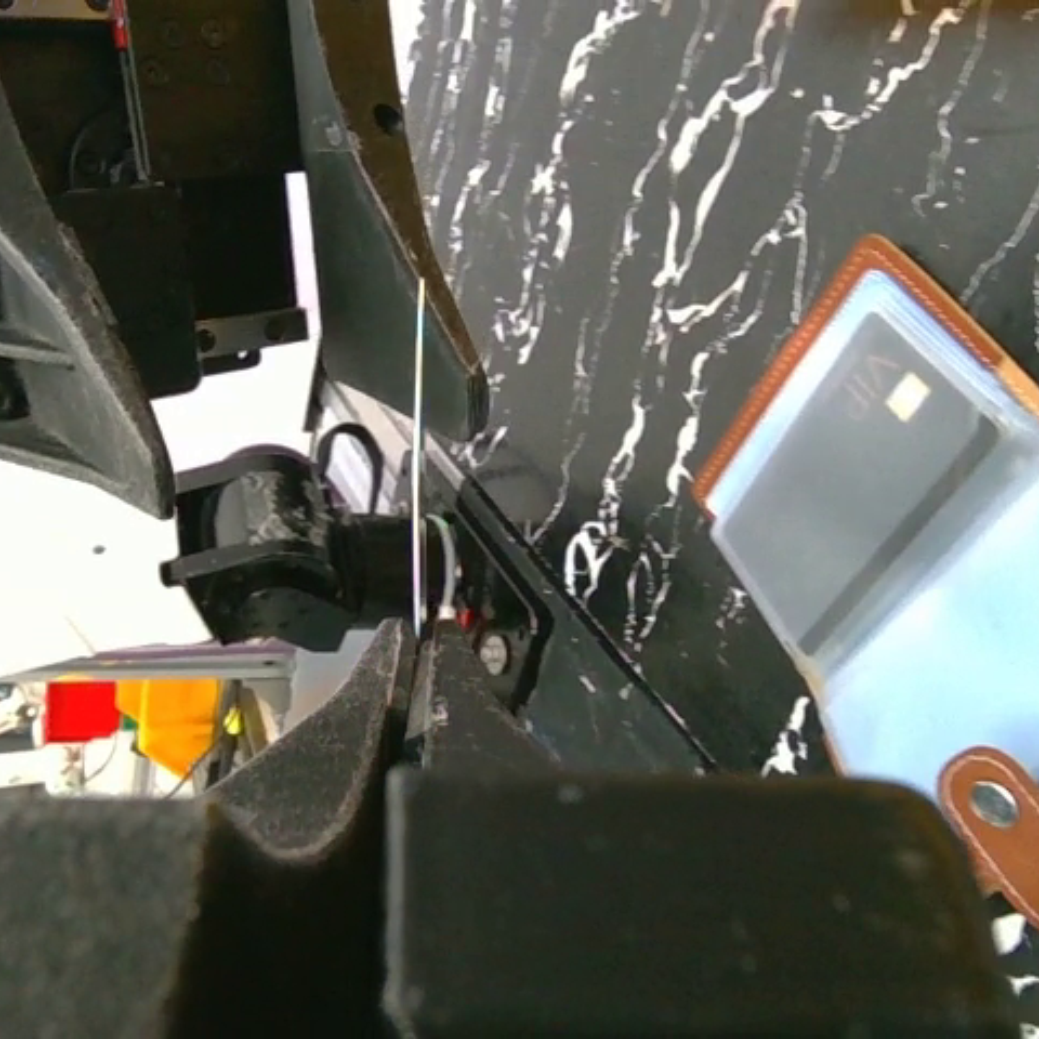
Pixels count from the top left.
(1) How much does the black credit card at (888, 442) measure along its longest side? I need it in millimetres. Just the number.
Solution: 78
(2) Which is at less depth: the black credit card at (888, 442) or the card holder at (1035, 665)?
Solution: card holder
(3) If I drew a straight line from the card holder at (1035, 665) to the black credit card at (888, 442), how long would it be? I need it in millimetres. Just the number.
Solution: 71
